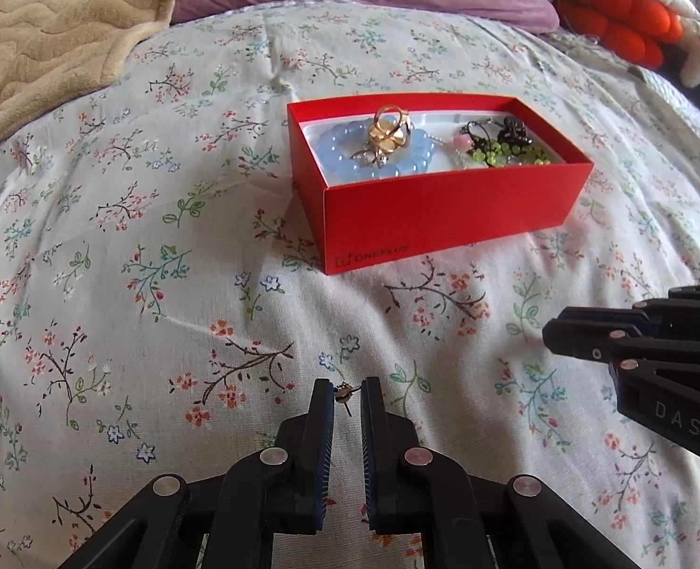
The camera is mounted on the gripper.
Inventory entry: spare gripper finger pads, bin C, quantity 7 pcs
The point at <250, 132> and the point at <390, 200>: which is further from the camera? The point at <250, 132>
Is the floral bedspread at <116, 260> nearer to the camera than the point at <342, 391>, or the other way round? The point at <342, 391>
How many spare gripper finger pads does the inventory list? The inventory lists 7 pcs.
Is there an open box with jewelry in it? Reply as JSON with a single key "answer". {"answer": "yes"}
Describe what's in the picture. A black gripper holds a tiny metallic piece over patterned fabric, with a red box of jewelry and beads behind it and part of another black gripper at the right.
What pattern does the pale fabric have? It has a print of small flowers and leafy sprigs in red, orange, blue and green.
